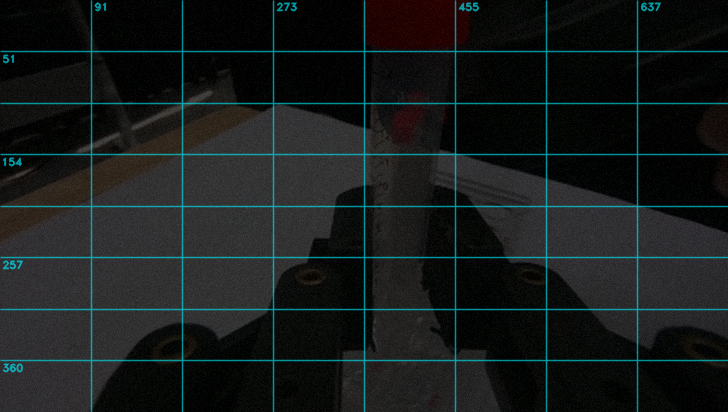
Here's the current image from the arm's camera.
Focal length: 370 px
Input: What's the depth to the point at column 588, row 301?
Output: 25.2 cm
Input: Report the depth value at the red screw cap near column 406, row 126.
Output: 7.0 cm
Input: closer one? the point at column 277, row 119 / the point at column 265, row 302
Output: the point at column 265, row 302
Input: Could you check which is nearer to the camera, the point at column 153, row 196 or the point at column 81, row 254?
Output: the point at column 81, row 254
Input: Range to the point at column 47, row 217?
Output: 35.3 cm
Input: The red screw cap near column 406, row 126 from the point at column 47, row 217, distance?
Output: 42.1 cm
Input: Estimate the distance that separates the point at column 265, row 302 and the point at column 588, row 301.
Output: 21.9 cm
